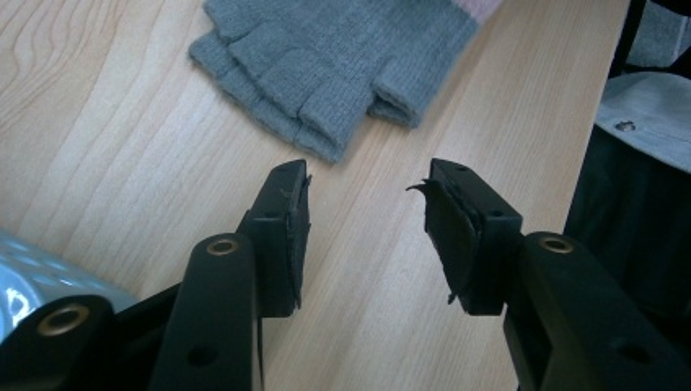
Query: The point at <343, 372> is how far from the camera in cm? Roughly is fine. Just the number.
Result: 16
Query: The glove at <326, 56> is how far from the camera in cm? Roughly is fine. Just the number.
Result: 18
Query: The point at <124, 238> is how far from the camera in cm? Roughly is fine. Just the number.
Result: 15
